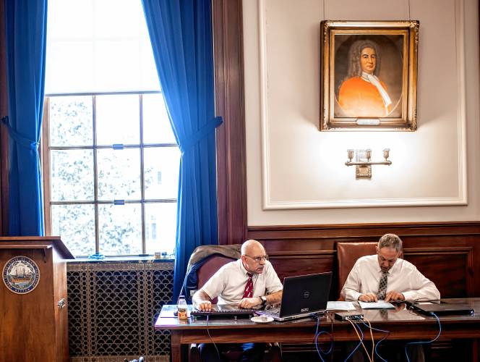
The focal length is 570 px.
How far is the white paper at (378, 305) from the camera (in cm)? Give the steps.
Edge pixels: (358, 304), (393, 305)
True size ≈ 23.5 cm
Size in pixels = √((393 − 358)² + (305 − 304)²) = 35 px
Distance from the camera = focal length × true size / size in pixels = 570 × 23.5 / 35 = 382.7 cm
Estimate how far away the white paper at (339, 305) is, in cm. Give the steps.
Edge pixels: (326, 307), (355, 307)
True size ≈ 19.9 cm
Size in pixels = 355 − 326 = 29 px
Distance from the camera = focal length × true size / size in pixels = 570 × 19.9 / 29 = 391.1 cm
